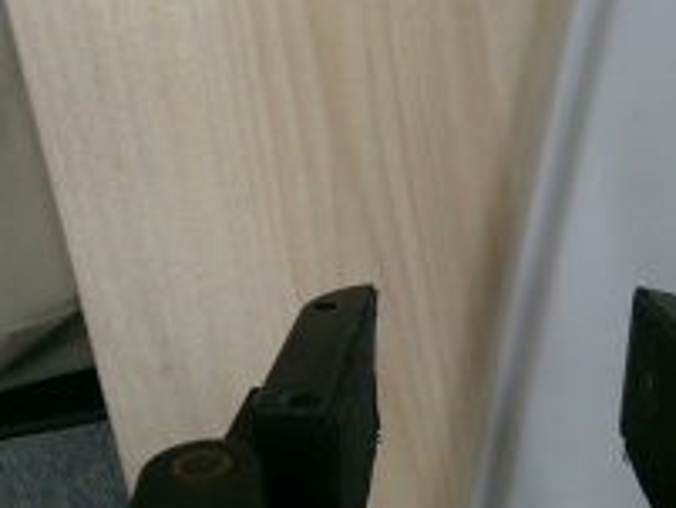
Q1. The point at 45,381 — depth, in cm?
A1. 35.7 cm from the camera.

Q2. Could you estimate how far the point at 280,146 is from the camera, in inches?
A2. About 7.0 in.

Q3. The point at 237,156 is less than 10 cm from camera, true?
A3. no

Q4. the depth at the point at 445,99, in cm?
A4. That's 17.3 cm.

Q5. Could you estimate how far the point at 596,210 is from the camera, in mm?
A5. Estimated at 148 mm.

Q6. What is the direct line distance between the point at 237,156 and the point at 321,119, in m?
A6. Just about 0.022 m.

